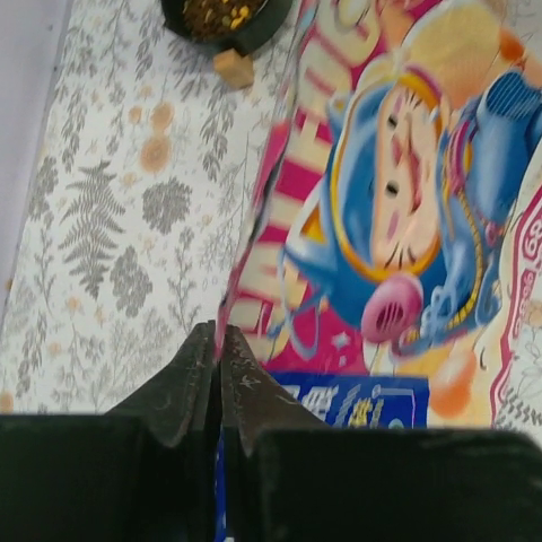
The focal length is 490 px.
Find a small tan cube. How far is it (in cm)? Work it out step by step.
Pixel: (233, 64)
Opposite edges: (233, 50), (233, 87)
Size in pixels = 87 - 50 = 37 px
Actual size ≈ 3.5 cm
Distance from the camera = focal length * actual size / size in pixels = 490 * 3.5 / 37 = 46.4 cm
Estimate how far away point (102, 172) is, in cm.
55.5
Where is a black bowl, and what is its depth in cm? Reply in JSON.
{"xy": [252, 34], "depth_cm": 43.8}
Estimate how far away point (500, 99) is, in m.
0.21
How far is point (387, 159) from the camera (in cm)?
18.1
